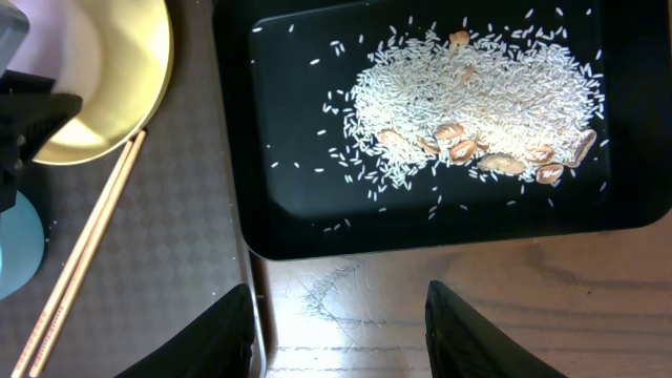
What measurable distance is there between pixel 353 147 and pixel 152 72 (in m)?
0.17

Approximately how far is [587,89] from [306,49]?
20.1cm

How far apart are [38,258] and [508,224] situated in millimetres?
377

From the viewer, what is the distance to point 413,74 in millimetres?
246

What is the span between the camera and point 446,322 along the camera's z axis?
0.07 metres

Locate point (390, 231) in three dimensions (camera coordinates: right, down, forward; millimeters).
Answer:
(43, 33, 256)

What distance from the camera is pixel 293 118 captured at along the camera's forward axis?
0.851ft

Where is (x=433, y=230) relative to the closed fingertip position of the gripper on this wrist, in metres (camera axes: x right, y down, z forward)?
(0.074, -0.003, 0.156)

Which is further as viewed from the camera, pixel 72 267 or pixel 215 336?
pixel 72 267

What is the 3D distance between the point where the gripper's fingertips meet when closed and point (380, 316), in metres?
0.19

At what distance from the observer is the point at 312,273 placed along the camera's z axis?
27.1 centimetres

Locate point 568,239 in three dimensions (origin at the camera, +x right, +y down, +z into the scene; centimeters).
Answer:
(17.3, 3.9, 24.8)

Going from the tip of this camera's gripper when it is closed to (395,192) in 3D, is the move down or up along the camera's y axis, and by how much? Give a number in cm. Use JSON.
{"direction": "up", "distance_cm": 3.1}

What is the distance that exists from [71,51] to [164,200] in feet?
0.46

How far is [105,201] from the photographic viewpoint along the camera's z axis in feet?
0.92

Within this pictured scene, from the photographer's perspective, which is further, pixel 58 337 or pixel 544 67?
pixel 58 337

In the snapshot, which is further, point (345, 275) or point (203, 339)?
point (345, 275)

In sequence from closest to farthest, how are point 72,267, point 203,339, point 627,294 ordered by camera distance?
point 203,339 < point 627,294 < point 72,267

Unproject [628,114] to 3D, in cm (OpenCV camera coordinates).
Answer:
(19.9, -4.9, 22.7)

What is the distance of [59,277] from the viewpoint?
291 millimetres

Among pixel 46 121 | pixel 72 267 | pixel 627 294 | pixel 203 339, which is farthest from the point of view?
pixel 72 267

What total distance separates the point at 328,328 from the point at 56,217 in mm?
248

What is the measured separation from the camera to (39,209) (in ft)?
0.94

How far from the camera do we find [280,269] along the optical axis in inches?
10.74

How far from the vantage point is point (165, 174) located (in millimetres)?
274

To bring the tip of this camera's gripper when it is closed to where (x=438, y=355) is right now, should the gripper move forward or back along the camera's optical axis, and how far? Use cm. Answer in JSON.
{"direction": "back", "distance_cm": 1.8}

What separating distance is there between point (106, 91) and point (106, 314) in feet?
0.61
